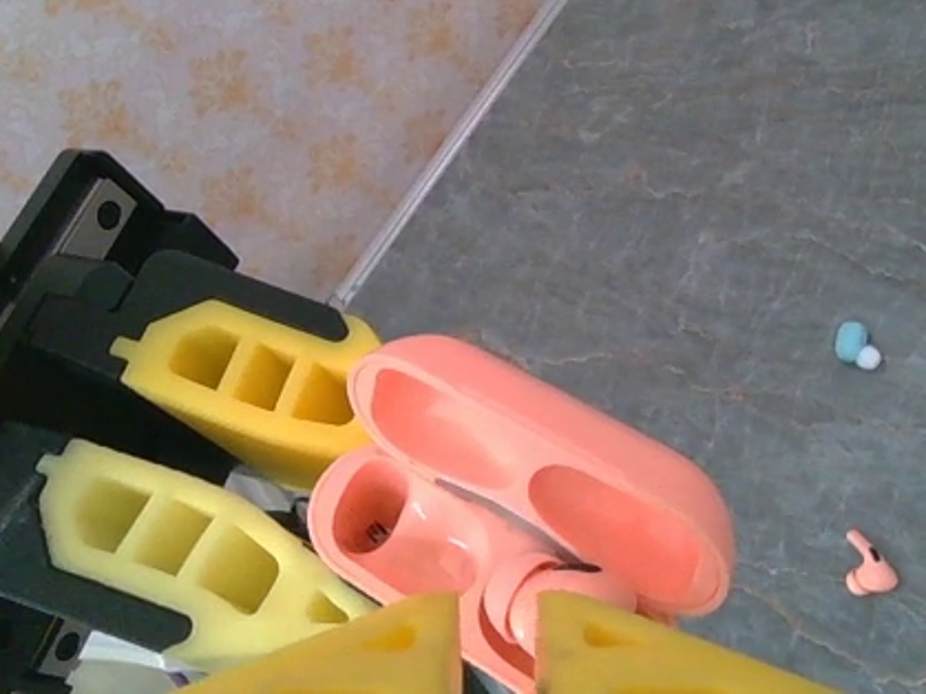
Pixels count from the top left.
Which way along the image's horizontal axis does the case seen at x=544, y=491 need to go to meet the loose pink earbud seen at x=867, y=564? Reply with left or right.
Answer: right
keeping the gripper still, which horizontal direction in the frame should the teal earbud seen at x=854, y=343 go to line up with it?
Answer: left
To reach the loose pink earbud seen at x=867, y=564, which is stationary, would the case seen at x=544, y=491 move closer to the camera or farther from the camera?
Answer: farther
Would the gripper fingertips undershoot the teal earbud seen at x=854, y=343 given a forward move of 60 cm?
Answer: Nope.
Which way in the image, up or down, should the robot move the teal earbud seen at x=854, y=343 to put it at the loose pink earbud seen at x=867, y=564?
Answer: down
